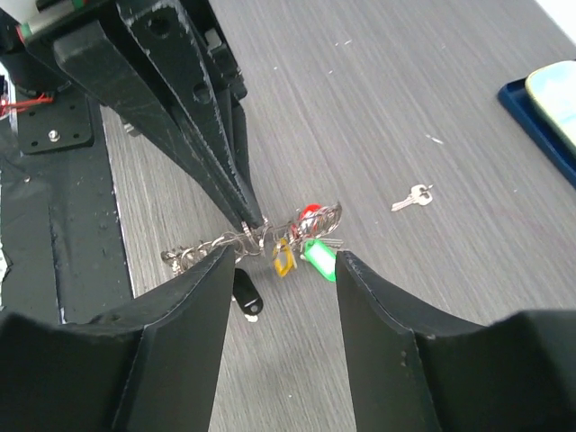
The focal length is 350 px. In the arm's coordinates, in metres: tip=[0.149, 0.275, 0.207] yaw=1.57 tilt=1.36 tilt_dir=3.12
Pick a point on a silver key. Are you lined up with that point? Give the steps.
Silver key: pixel (418, 195)
Spot straight below the gripper: (261, 332)
Offset right in the picture ≈ 0.169 m
Offset up in the picture ≈ 0.150 m
Picture right, in the arm's axes = (cos(yaw), sin(yaw)) = (cos(1.57), sin(1.57)) = (0.001, 1.000)
Picture up, in the arm's axes = (-sin(yaw), cos(yaw)) = (-1.000, 0.001)
Move = offset right × picture right + offset up × picture up = 0.169 × (0.001, 1.000) + 0.150 × (-1.000, 0.001) = (-0.150, 0.169) m
New position = tip + move = (0.149, 0.275) + (-0.150, 0.169) = (-0.001, 0.444) m
Distance to move = √((-0.150)² + 0.169²) = 0.226 m
Lined up (within 0.02 m)? 0.226 ≥ 0.02, so no
